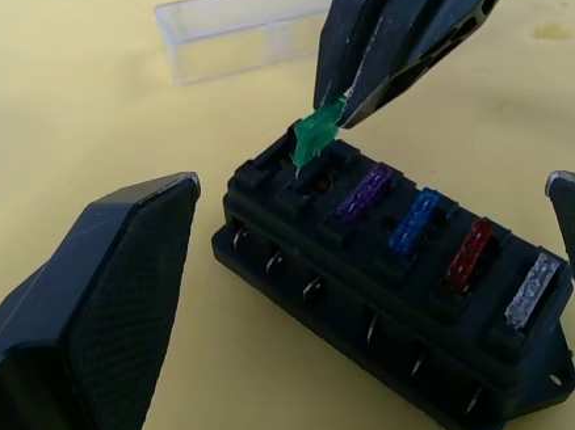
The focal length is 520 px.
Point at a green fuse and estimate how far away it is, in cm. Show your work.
Pixel: (320, 131)
Edges: (294, 152), (346, 102)
Size in the image = √((346 − 294)² + (152 − 102)²) = 72 px
Actual size ≈ 1.8 cm
Depth = focal length × actual size / size in the image = 520 × 1.8 / 72 = 13.0 cm
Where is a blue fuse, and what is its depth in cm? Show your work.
Pixel: (415, 220)
Edges: (396, 253), (434, 191)
Size in the image = √((434 − 396)² + (253 − 191)²) = 73 px
Actual size ≈ 1.9 cm
Depth = focal length × actual size / size in the image = 520 × 1.9 / 73 = 13.5 cm
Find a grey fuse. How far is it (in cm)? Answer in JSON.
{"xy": [533, 289], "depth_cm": 11.7}
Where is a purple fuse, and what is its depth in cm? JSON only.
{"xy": [362, 193], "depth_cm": 13.6}
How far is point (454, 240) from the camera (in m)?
0.131
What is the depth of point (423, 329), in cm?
11.8
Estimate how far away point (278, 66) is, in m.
0.232
